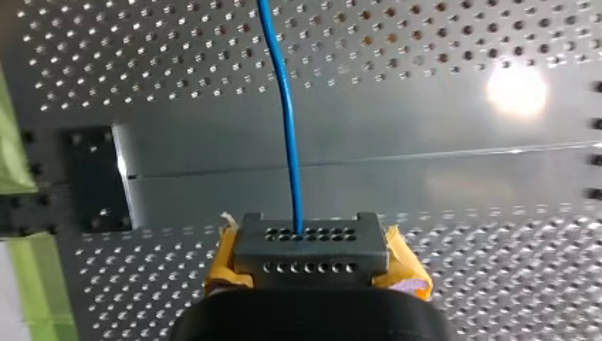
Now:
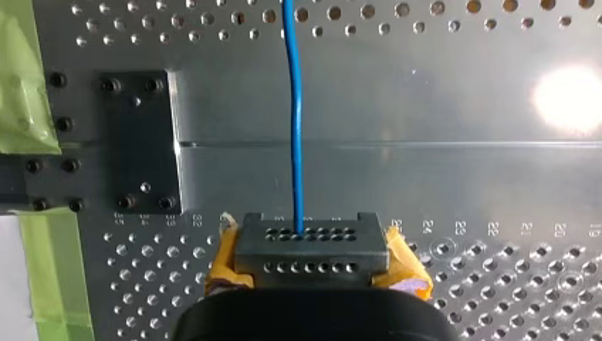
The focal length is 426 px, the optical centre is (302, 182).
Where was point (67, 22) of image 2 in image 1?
[32, 94]
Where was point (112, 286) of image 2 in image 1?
[87, 290]
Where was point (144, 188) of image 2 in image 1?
[104, 212]
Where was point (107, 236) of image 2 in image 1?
[79, 251]
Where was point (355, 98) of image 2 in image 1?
[252, 135]
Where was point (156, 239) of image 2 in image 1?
[118, 250]
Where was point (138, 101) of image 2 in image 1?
[92, 149]
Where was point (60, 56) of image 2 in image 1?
[30, 119]
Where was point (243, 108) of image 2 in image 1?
[172, 148]
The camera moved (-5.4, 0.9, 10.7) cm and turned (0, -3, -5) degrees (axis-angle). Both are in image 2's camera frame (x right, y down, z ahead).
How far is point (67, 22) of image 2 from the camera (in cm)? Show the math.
Match in image 1: (32, 94)
Lens distortion: small
Without the rotation = (32, 94) rotated by (0, 3, 5) degrees = (71, 75)
Disparity in y = 75 - 22 = 53 px
Pixels from centre = 75 - 182 = -107 px
Depth = (focal length * move down - pixels from centre * move ahead) / disparity = (426 * 0.9 - (-107) * 10.7) / 53 = (383.4 - (-1144.9)) / 53 = 1528.3 / 53 = 28.8 cm
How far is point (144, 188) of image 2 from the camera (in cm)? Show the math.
Match in image 1: (104, 212)
Lens distortion: small
Without the rotation = (104, 212) rotated by (0, 3, 5) degrees = (129, 195)
Disparity in x = 129 - 144 = -15 px
Pixels from centre = 129 - 302 = -173 px
Depth = (focal length * move right - pixels from centre * move ahead) / disparity = (426 * (-5.4) - (-173) * 10.7) / (-15) = (-2300.4 - (-1851.1)) / (-15) = -449.3 / (-15) = 30.0 cm
